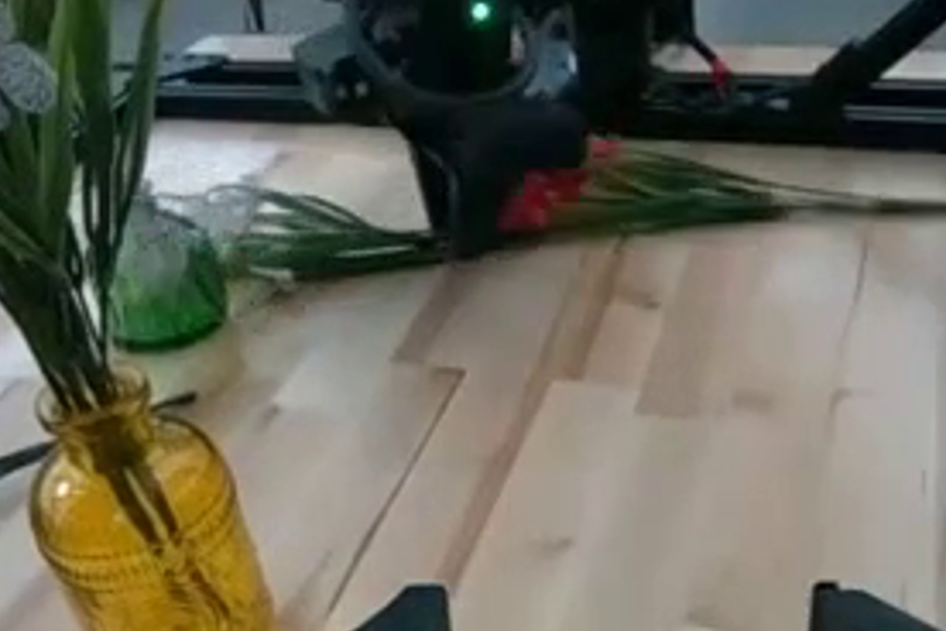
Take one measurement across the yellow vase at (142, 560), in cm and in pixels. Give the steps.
Physical size ≈ 5.6 cm
Endpoints: (71, 596), (237, 513)
Apparent size = √((237 - 71)² + (596 - 513)²) = 186 px
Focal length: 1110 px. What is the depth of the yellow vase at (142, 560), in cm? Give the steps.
Depth = focal length × physical size / apparent size = 1110 × 5.6 / 186 = 33.4 cm
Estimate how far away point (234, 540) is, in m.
0.366
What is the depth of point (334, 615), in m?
0.429
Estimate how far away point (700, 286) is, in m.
0.594
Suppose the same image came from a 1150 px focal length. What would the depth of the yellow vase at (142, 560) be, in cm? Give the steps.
Depth = focal length × physical size / apparent size = 1150 × 5.6 / 186 = 34.6 cm
